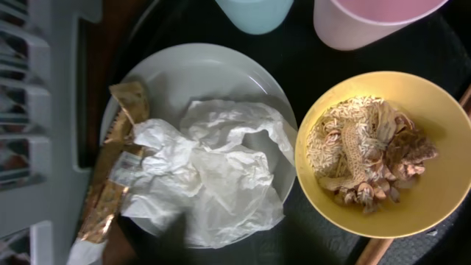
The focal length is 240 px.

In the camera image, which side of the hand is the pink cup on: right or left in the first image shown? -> Right.
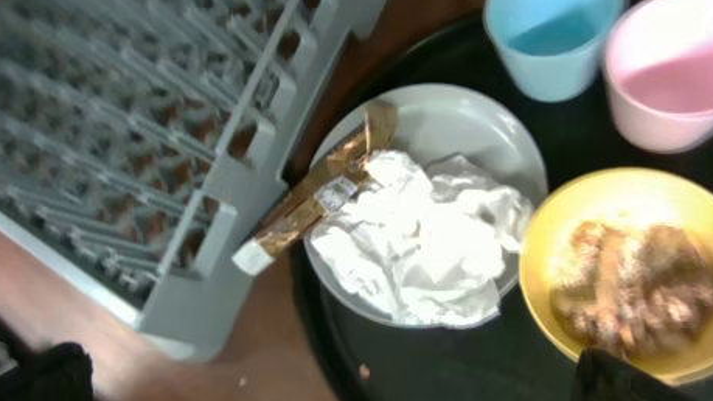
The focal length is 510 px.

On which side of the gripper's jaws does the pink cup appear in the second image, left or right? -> Right.
